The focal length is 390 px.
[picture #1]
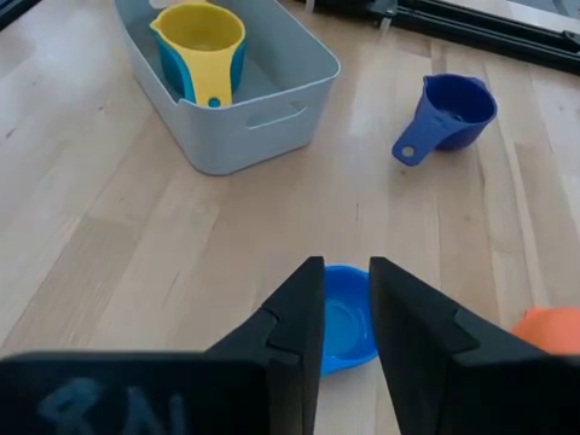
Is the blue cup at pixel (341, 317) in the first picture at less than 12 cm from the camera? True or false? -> false
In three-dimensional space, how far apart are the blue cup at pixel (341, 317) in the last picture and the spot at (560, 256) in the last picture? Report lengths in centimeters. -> 22.5 cm
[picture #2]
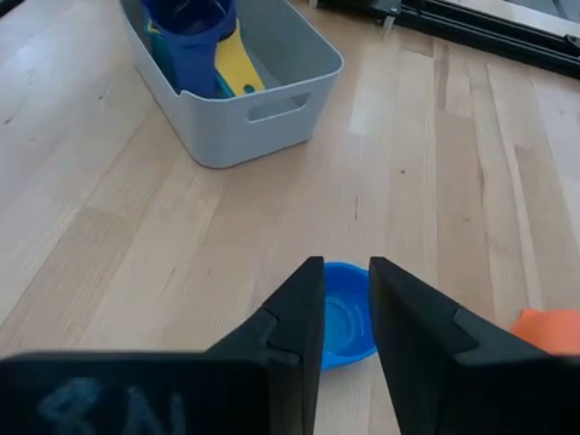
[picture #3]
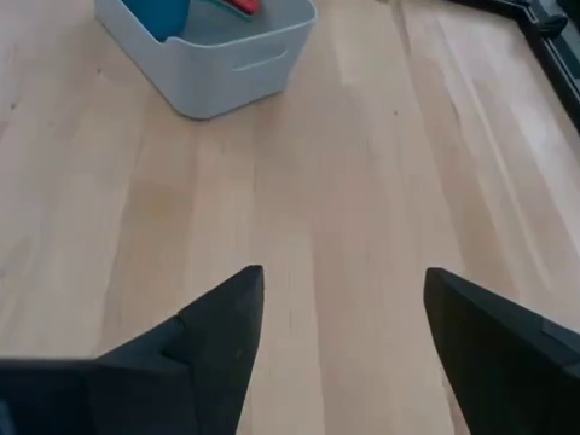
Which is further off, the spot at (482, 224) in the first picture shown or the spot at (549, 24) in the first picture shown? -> the spot at (549, 24) in the first picture shown
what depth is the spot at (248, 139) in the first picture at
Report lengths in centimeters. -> 31.8 cm
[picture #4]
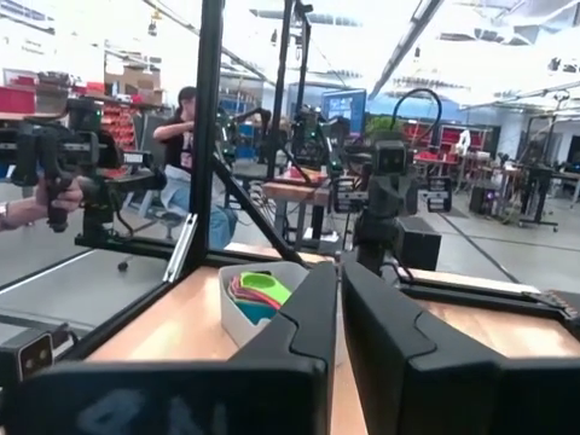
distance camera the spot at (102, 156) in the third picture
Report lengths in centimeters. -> 30.6 cm
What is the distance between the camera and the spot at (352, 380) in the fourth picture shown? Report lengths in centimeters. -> 49.0 cm
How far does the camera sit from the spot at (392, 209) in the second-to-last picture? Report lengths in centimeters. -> 35.2 cm
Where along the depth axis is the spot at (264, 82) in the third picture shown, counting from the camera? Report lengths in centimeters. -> 35.3 cm
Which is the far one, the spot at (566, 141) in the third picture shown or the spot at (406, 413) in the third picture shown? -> the spot at (566, 141) in the third picture shown
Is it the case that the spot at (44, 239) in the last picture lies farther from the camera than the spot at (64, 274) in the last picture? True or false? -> true
